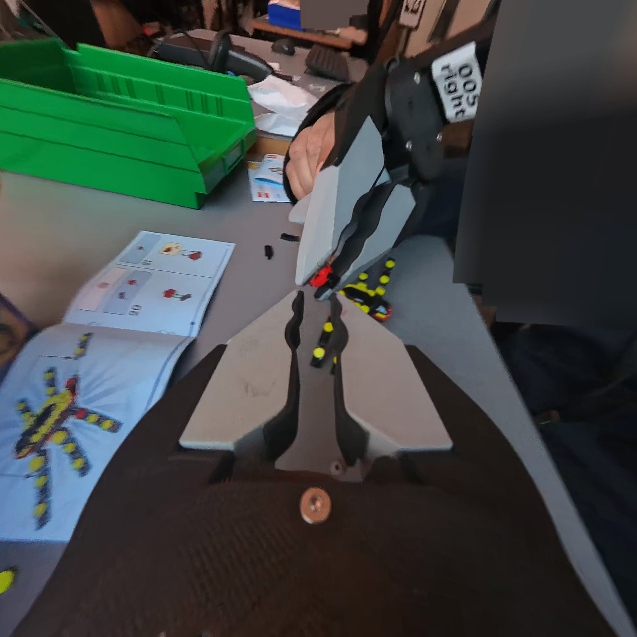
Tell me how far into the scene the surface at (397, 79) sits, measured from the camera. Report lengths in inches. -> 6 inches
What is the depth value of the surface at (3, 329) (inches)? -> 7 inches
Give me the depth of the surface at (401, 40). Report lengths in inches. -> 121 inches
Depth reading at the surface at (272, 385) (inches)? -> 3 inches
